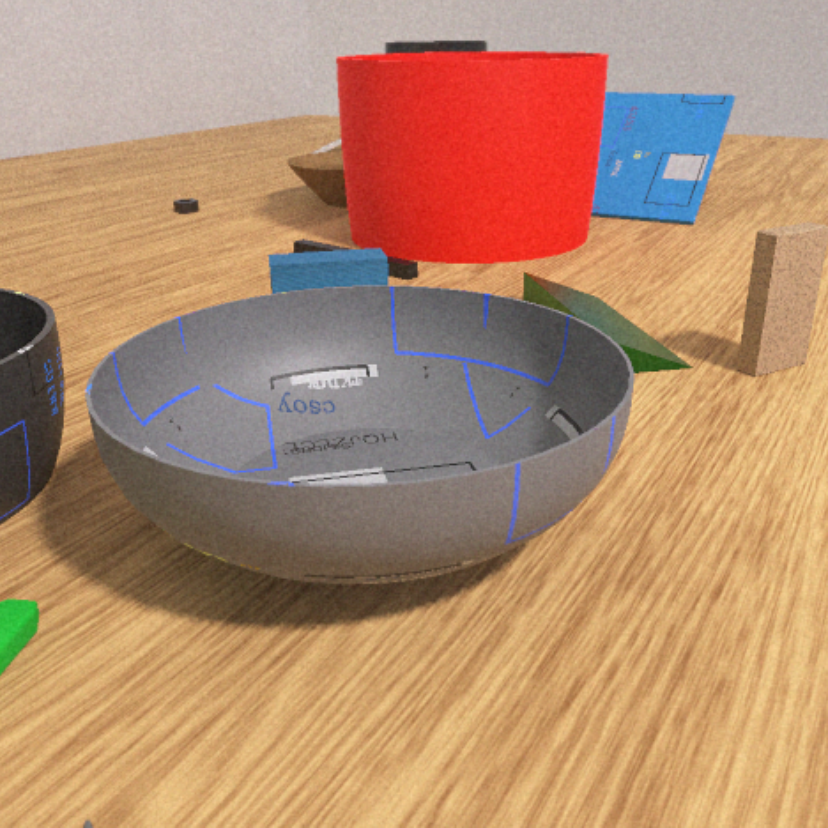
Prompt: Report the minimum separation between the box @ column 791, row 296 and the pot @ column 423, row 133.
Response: around 222 millimetres

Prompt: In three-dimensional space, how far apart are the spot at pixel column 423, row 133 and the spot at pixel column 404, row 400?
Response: around 289 millimetres

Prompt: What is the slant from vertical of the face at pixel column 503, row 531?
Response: around 21°

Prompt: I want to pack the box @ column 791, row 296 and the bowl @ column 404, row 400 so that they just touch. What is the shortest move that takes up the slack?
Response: around 129 millimetres

